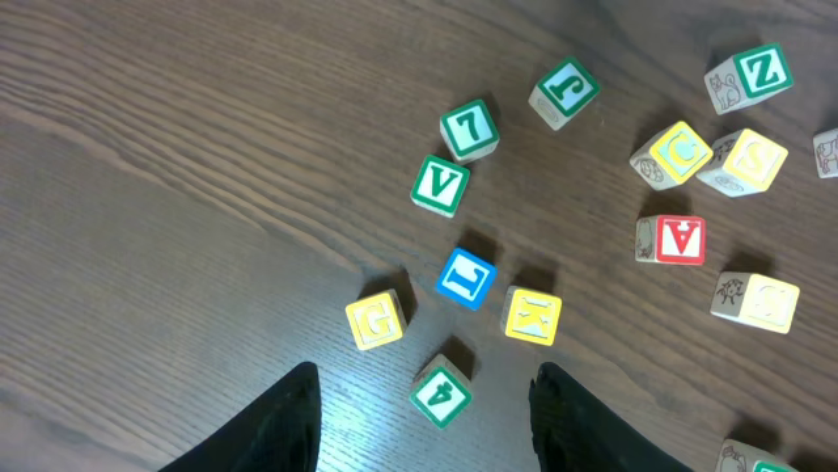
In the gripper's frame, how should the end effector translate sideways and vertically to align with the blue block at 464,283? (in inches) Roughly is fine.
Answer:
Right 1 inch; down 3 inches.
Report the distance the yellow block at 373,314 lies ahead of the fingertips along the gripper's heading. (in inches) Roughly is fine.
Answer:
6 inches.
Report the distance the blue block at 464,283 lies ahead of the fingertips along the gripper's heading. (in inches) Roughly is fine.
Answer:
6 inches.
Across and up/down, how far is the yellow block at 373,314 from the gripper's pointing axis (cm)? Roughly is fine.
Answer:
Left 3 centimeters; down 9 centimeters.
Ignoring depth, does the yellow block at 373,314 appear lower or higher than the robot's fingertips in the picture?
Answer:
The yellow block at 373,314 is higher in the picture.
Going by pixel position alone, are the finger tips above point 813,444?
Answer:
Yep.
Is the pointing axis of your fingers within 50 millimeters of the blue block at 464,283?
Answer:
Nope.
